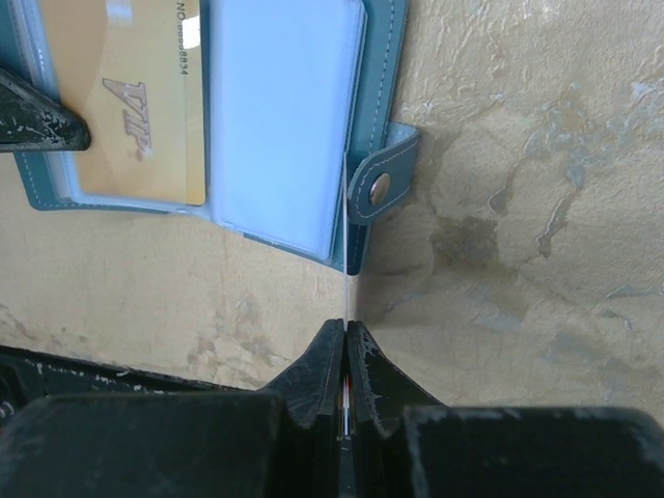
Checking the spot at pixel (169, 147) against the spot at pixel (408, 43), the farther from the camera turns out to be the spot at pixel (169, 147).
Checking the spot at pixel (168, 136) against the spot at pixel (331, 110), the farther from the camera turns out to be the spot at pixel (168, 136).
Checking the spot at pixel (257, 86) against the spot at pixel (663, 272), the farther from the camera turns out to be the spot at pixel (257, 86).
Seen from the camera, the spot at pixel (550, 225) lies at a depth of 6 inches.
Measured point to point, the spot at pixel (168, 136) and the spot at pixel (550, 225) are 6 inches apart.
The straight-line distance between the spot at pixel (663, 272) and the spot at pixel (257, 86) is 6 inches.
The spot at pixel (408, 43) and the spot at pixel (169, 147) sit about 4 inches from each other.
